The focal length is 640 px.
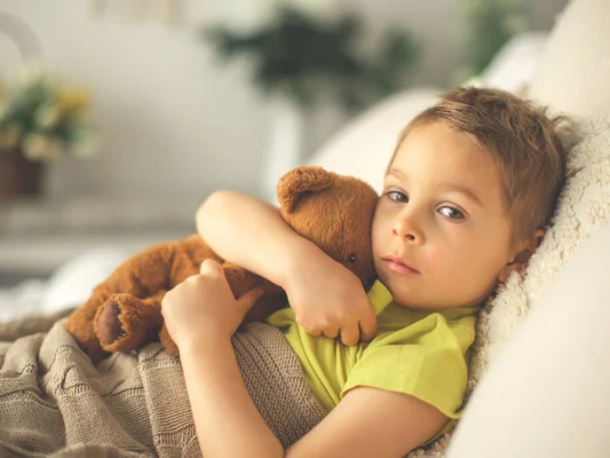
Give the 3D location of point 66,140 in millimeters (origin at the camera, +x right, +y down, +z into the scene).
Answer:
(-1030, -384, 2774)

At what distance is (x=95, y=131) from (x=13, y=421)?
272 centimetres

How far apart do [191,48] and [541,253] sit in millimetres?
2807

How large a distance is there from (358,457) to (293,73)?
2.52m

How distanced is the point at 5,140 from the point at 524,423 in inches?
101

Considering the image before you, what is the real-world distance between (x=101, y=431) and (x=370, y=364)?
0.98ft

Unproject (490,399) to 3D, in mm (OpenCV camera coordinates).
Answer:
(167, 153, 584)

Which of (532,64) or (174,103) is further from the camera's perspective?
(174,103)

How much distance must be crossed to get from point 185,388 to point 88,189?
2.73m

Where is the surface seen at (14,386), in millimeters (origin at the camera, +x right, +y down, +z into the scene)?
(-333, 180, 734)

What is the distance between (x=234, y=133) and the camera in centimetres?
339

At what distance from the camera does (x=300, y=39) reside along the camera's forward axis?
2945 millimetres

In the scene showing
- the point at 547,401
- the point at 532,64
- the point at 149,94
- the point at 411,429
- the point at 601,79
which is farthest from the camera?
the point at 149,94

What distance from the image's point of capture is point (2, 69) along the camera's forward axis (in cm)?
313

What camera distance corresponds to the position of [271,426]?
74 cm

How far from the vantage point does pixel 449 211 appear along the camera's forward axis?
0.78m

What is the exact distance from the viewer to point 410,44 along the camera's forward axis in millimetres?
3212

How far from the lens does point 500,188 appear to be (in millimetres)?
787

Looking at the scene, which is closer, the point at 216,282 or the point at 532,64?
the point at 216,282

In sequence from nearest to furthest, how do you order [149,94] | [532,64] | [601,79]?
[601,79] → [532,64] → [149,94]

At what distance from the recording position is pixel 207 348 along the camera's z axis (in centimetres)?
73

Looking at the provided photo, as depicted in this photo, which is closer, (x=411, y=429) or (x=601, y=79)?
(x=411, y=429)

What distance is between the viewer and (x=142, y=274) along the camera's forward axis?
2.85ft
